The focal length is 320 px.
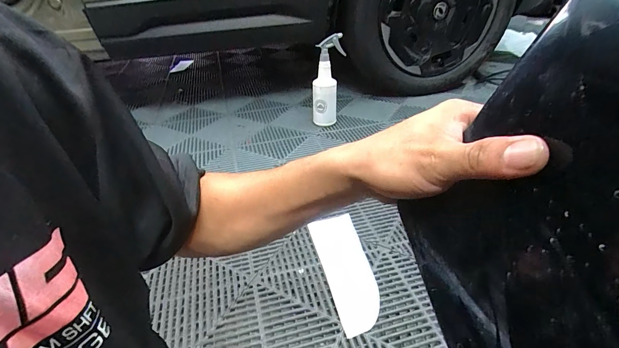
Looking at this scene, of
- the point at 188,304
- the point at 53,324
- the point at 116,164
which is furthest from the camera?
the point at 188,304

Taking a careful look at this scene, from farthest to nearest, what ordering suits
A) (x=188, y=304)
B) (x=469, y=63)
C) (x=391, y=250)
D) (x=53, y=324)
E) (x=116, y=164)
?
(x=469, y=63) → (x=391, y=250) → (x=188, y=304) → (x=116, y=164) → (x=53, y=324)

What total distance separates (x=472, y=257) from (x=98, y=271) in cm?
24.1

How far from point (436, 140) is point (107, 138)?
22.6 cm

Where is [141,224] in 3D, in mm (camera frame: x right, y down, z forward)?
(-138, 41, 267)

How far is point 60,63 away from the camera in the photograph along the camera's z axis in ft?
0.670

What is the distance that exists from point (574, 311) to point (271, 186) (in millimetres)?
215

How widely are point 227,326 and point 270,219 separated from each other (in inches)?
14.46

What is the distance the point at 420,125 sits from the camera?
21.7 cm

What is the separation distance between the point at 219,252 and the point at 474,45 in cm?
135.0

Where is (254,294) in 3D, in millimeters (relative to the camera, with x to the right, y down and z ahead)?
(-105, 229, 616)

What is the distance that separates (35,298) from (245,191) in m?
0.164

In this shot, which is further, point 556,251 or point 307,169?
point 307,169

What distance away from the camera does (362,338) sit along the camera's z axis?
1.762 feet

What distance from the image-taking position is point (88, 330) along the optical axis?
198mm

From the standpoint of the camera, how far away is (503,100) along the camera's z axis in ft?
0.606

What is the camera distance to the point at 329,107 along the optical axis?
3.728ft

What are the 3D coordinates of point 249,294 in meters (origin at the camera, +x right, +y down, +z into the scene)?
(-0.114, 0.230, 0.616)

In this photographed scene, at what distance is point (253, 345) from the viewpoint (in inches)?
21.20

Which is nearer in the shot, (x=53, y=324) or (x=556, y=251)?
(x=556, y=251)

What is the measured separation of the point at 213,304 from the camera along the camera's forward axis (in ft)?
1.983

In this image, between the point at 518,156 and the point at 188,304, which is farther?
the point at 188,304

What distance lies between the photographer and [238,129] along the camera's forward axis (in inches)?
47.17
